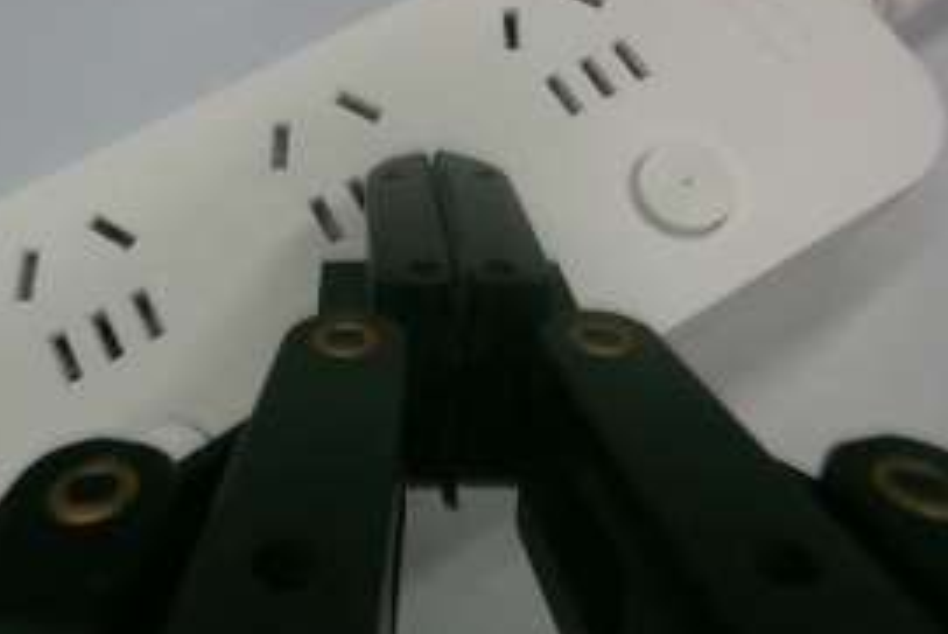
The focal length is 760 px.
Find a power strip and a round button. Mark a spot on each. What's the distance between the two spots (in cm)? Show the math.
Power strip: at (652, 61), depth ≈ 12.3 cm
Round button: at (683, 180), depth ≈ 11.4 cm
Offset in the image plane ≈ 2.0 cm
Depth offset = 12.3 - 11.4 = 0.9 cm
Total distance = √(offset in the image plane² + depth offset²) = √(2.0² + 0.9²) = 2.2 cm
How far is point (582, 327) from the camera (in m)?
0.08
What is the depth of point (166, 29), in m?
0.17
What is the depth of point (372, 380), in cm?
7.1
